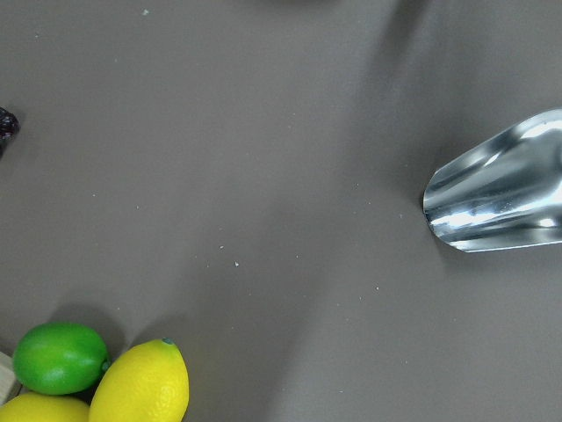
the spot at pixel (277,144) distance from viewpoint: 35 cm
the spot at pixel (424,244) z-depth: 33 cm
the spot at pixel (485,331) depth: 32 cm
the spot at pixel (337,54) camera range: 36 cm
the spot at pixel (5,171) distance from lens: 37 cm
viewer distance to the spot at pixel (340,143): 35 cm
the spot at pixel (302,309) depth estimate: 33 cm
